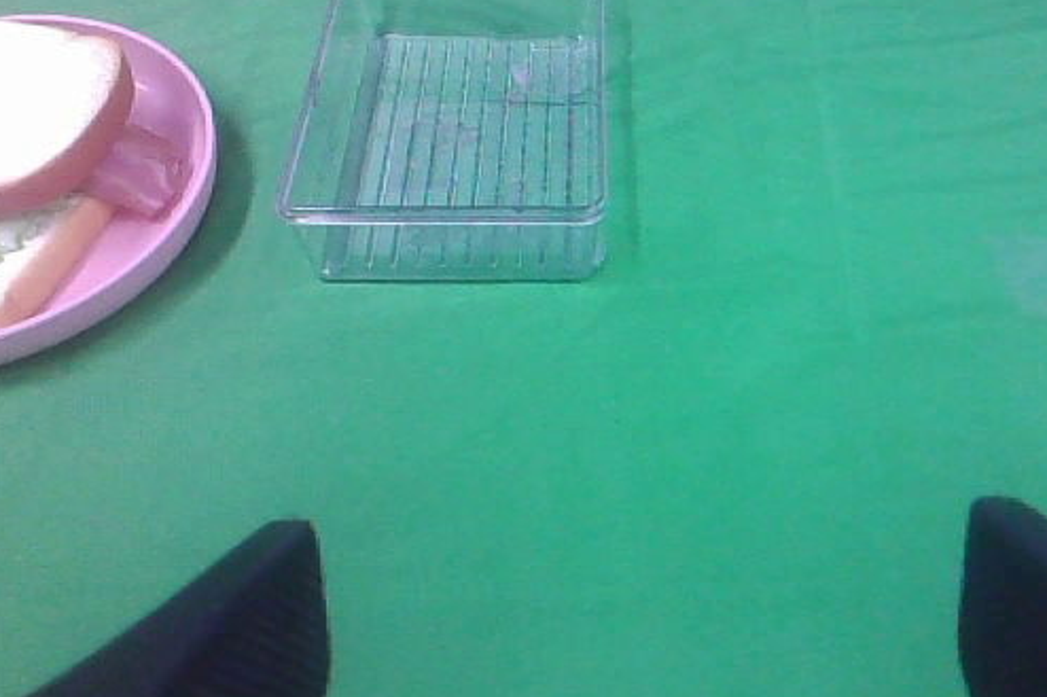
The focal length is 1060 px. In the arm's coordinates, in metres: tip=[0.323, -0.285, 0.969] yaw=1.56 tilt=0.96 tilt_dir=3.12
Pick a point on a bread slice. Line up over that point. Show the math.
Bread slice: at (41, 92)
Spot straight below the gripper: below the picture
Error right in the picture: about -0.237 m
Error up in the picture: about 0.285 m
Picture right, in the arm's axes = (cos(yaw), sin(yaw)) = (cos(1.56), sin(1.56)) = (0.011, 1.000)
Picture up, in the arm's axes = (-sin(yaw), cos(yaw)) = (-1.000, 0.011)
Move = error right * picture right + error up * picture up = -0.237 * (0.011, 1.000) + 0.285 * (-1.000, 0.011) = (-0.288, -0.234) m
Target = tip + move = (0.323, -0.285) + (-0.288, -0.234) = (0.035, -0.519) m
Length of the move = sqrt((-0.288)^2 + (-0.234)^2) = 0.371 m
Lined up already (within 0.02 m)? 0.371 >= 0.02, so no
